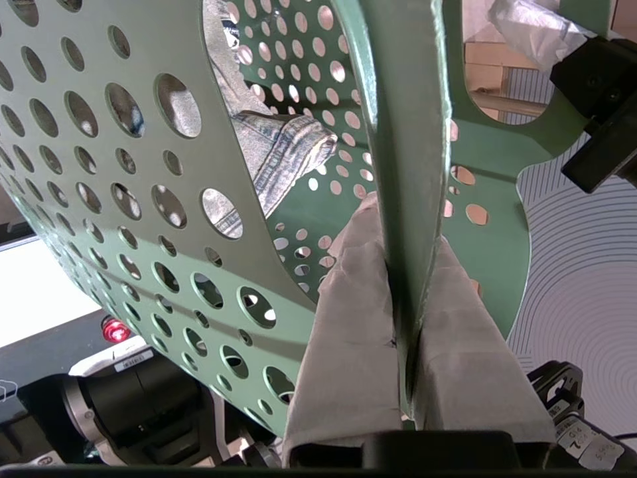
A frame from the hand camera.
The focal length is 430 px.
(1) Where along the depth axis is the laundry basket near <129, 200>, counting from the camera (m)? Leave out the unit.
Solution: 0.199
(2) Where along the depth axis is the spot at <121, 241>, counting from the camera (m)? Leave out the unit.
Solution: 0.230
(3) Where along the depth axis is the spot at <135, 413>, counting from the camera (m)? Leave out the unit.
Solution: 0.586
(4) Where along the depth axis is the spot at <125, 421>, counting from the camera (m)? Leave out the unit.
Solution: 0.582
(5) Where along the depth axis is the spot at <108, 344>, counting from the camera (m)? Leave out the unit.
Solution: 0.505
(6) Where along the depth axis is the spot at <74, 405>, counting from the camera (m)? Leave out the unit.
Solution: 0.536
